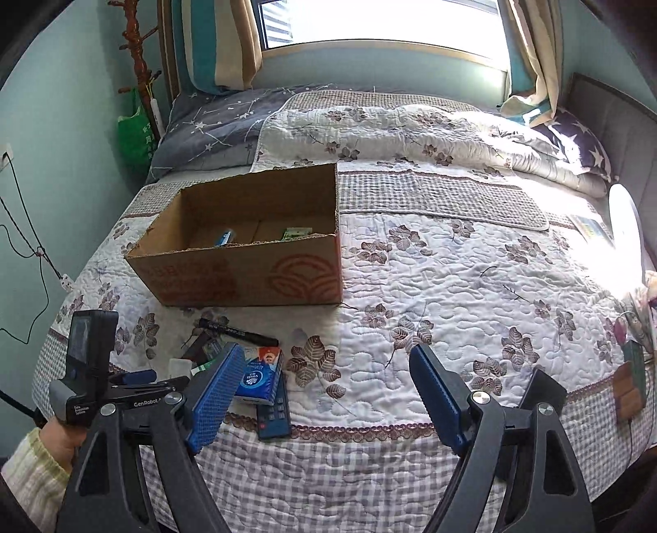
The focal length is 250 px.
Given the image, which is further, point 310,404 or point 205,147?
point 205,147

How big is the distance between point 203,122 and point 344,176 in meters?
0.666

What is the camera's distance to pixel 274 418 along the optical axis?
0.255 meters

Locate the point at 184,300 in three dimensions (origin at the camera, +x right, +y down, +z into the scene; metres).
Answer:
(-0.230, 0.033, 0.370)

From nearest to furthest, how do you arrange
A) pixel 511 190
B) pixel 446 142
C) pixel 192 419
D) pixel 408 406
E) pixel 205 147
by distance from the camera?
pixel 192 419
pixel 408 406
pixel 511 190
pixel 446 142
pixel 205 147

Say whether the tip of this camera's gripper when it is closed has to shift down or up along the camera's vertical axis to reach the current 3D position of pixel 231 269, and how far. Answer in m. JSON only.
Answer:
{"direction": "up", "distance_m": 0.051}

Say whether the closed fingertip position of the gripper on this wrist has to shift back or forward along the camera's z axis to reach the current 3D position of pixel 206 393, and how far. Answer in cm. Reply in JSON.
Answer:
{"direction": "back", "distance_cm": 4.9}

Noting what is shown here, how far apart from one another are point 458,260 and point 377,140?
465mm

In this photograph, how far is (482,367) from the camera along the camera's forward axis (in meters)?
0.271

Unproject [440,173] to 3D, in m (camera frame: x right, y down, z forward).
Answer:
(0.312, -0.289, 0.589)

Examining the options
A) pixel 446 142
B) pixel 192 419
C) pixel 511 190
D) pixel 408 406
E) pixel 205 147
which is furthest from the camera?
pixel 205 147

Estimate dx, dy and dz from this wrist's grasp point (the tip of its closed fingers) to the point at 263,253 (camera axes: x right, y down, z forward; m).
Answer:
(-0.073, -0.067, 0.158)

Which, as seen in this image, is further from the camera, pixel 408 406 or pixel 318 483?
pixel 408 406

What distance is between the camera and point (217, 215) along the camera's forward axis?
0.491 meters

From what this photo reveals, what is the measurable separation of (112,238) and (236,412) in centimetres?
64.7

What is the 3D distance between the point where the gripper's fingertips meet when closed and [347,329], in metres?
0.209

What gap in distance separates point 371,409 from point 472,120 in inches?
36.02

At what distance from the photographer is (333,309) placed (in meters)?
0.358

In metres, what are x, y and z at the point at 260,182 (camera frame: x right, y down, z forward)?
(-0.120, -0.184, 0.438)

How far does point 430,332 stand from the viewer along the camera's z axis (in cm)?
31.6

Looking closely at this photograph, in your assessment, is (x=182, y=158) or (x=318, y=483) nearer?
(x=318, y=483)

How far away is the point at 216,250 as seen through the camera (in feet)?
0.923

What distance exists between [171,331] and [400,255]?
405 mm

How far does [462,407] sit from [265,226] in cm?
46.9

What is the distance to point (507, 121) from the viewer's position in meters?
0.628

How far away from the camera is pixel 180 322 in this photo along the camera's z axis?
0.363m

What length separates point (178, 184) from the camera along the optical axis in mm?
698
